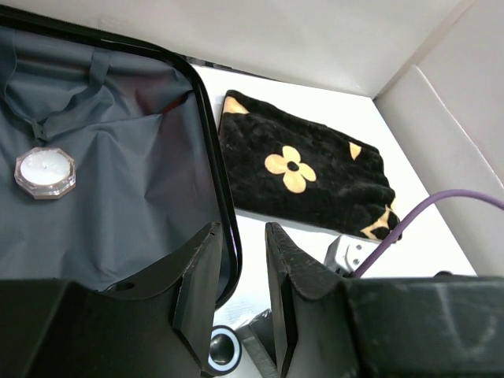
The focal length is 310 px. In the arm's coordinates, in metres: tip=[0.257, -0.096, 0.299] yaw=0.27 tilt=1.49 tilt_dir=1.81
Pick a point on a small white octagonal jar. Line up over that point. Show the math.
Small white octagonal jar: at (45, 173)
Where the gripper would land: (146, 330)
Error right in the image ≈ -0.162 m
Error up in the image ≈ 0.168 m
Image right, in the arm's axes = (cos(yaw), sin(yaw)) = (cos(0.27), sin(0.27)) = (0.964, 0.267)
Image up, in the arm's axes = (-sin(yaw), cos(yaw)) = (-0.267, 0.964)
Move = error right × image right + error up × image up = -0.162 × (0.964, 0.267) + 0.168 × (-0.267, 0.964) = (-0.201, 0.119) m
Goal = tip + move = (0.257, -0.096) + (-0.201, 0.119) = (0.056, 0.023) m
Distance to move = √((-0.201)² + 0.119²) = 0.234 m
Lined up already (within 0.02 m)? 0.234 ≥ 0.02, so no
